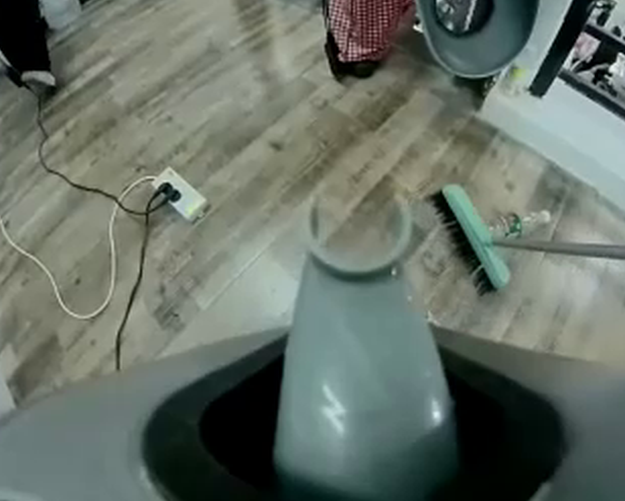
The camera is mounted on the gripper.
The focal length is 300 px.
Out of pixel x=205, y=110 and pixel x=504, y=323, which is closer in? Pixel x=504, y=323
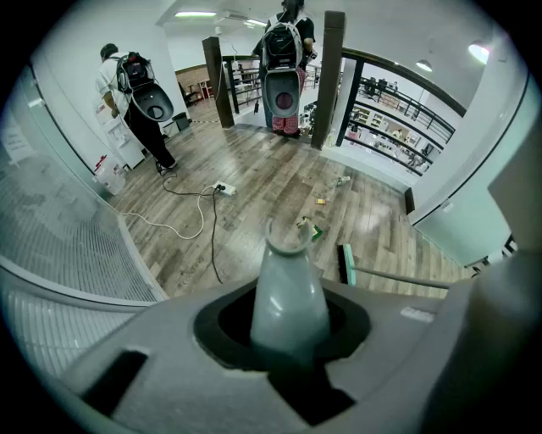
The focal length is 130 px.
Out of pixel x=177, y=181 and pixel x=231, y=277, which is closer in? Pixel x=231, y=277
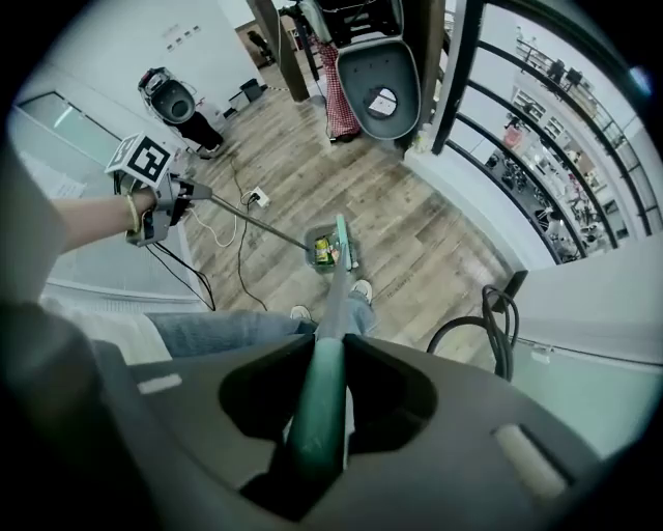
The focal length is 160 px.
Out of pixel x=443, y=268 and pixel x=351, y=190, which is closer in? Pixel x=443, y=268
